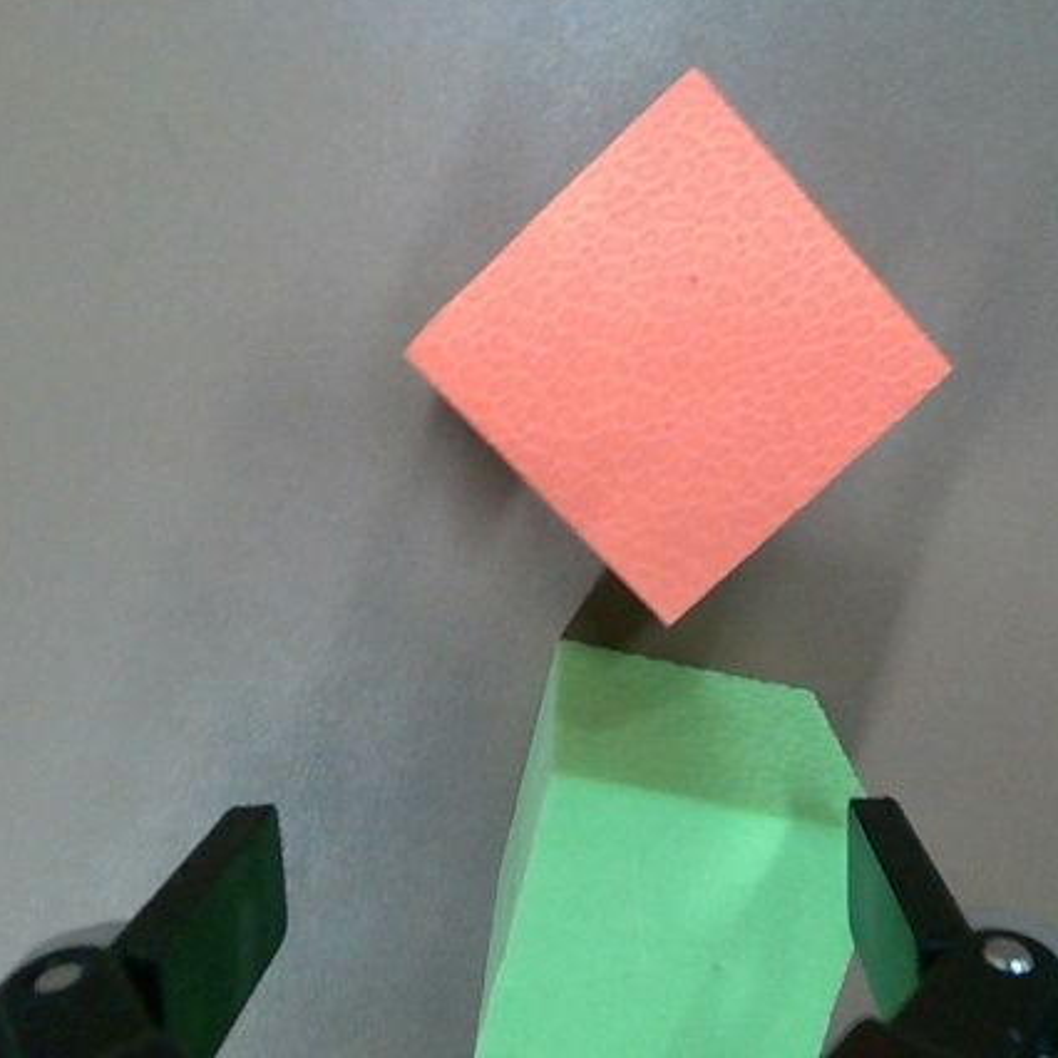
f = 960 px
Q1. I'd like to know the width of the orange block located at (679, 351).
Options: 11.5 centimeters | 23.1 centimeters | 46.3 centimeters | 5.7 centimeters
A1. 5.7 centimeters

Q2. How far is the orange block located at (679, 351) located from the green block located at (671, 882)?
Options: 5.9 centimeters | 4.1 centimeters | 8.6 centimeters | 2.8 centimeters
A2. 8.6 centimeters

